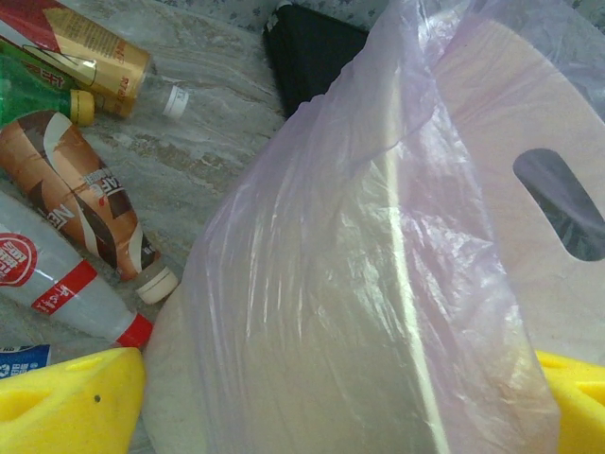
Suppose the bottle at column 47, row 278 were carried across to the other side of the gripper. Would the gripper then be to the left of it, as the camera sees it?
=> yes
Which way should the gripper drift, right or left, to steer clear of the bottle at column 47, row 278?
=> right
